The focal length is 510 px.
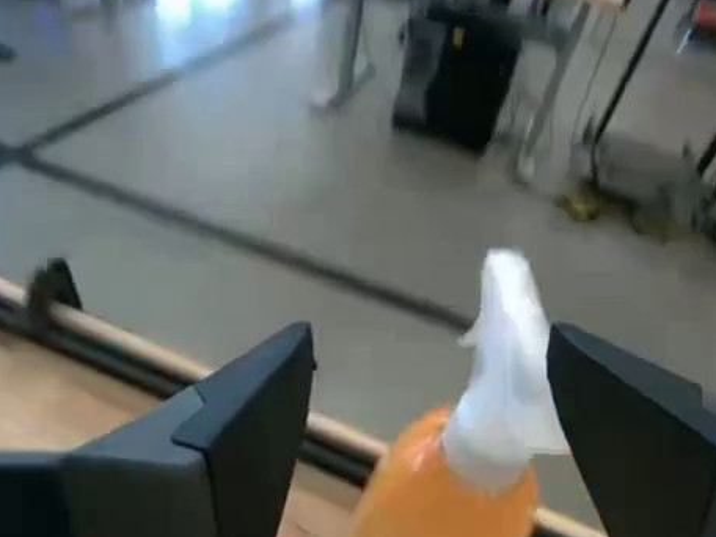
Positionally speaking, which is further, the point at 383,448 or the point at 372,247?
the point at 372,247

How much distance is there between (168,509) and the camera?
52mm

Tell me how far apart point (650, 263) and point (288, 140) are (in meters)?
1.560

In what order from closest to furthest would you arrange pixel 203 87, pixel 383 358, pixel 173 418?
pixel 173 418, pixel 383 358, pixel 203 87

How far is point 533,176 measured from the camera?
2292 millimetres

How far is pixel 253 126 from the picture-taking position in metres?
2.252

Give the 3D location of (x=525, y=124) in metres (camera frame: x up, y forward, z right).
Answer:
(0.739, 2.560, 0.861)

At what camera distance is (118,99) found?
223.9cm

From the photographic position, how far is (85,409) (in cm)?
40.0

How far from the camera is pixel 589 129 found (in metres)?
2.564

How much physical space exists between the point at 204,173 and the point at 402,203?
29.50 inches

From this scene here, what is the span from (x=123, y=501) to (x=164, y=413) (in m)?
0.025

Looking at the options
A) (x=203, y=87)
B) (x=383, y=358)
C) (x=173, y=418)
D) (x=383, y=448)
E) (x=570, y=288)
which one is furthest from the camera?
(x=203, y=87)

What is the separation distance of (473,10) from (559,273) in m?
1.231

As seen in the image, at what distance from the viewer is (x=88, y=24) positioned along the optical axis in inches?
107.64

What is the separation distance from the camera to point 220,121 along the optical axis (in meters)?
2.231

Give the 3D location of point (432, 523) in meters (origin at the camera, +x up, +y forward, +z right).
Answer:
(-0.102, 0.202, 0.030)

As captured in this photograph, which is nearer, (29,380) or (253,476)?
(253,476)

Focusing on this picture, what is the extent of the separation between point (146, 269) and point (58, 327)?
116.7cm

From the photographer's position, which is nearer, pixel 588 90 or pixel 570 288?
pixel 570 288

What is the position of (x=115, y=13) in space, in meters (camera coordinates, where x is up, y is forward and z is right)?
(1.410, 2.893, -1.332)

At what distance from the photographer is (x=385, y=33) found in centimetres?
313.6

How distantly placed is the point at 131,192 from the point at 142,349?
152.3cm
